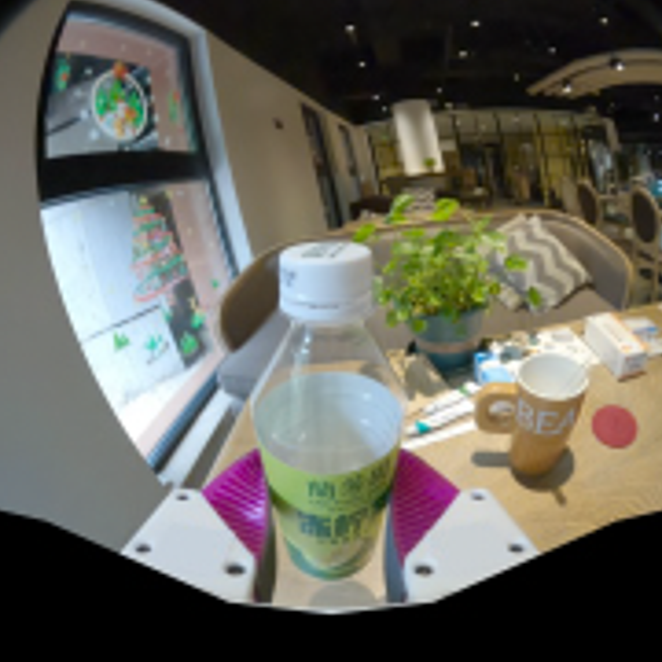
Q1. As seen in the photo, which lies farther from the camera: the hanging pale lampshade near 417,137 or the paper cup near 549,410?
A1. hanging pale lampshade

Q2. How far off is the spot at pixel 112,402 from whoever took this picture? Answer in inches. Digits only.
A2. 34.1

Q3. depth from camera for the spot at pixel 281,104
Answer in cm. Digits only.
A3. 245.1

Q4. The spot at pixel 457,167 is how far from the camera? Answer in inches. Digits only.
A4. 201.2

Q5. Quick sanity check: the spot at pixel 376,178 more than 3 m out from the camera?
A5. Yes.

